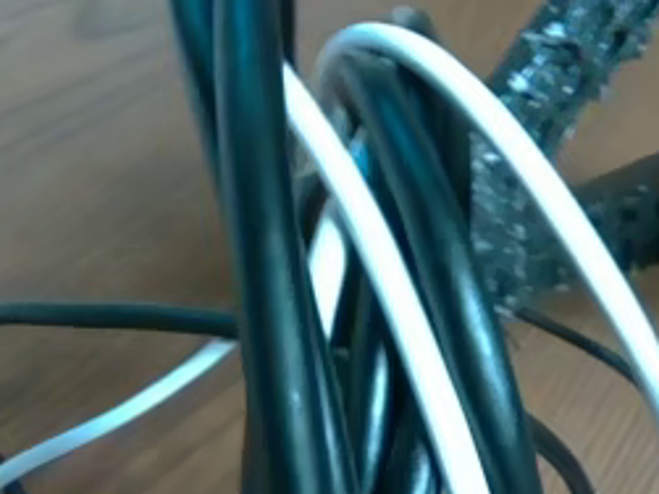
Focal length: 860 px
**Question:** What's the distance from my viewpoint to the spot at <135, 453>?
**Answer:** 0.338 meters

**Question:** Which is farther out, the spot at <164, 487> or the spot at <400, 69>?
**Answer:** the spot at <164, 487>

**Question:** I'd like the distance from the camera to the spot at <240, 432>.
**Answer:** 0.352 meters

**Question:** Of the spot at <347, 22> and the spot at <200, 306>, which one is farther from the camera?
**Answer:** the spot at <347, 22>

